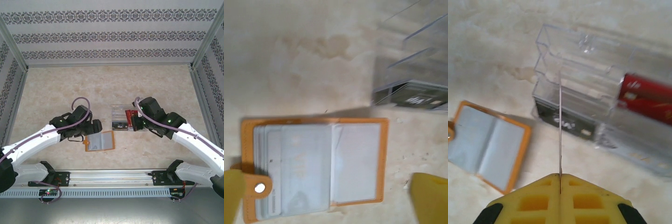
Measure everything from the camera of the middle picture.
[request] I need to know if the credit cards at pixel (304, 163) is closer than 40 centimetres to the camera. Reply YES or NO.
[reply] YES
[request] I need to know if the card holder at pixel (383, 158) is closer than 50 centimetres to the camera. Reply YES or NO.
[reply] YES
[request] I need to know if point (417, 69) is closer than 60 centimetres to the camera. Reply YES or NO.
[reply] YES
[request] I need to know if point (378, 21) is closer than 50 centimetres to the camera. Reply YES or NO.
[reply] YES
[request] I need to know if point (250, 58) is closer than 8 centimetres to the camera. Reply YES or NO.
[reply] NO
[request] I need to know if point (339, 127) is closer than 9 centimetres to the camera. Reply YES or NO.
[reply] NO
